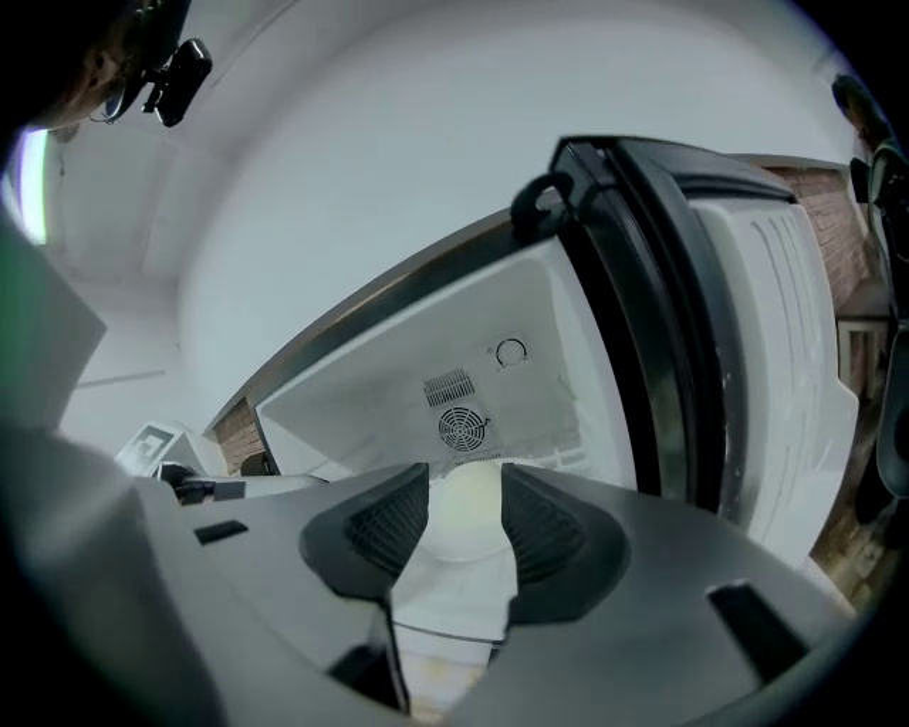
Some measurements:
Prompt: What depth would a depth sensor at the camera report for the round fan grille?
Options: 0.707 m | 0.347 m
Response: 0.347 m

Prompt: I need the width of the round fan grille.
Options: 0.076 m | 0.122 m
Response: 0.076 m

